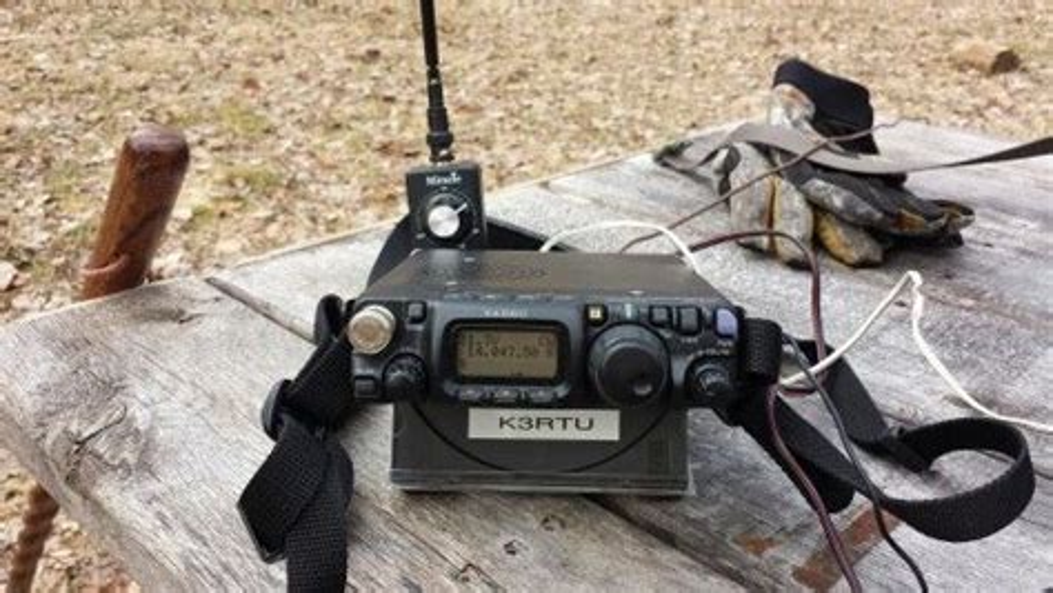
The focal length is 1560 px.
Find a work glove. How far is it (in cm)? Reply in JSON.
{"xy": [825, 189], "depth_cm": 89.2}
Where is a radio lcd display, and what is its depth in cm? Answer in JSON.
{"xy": [507, 352], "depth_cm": 58.8}
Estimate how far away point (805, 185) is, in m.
0.900
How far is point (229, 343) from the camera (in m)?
0.783
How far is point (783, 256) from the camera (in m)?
0.895
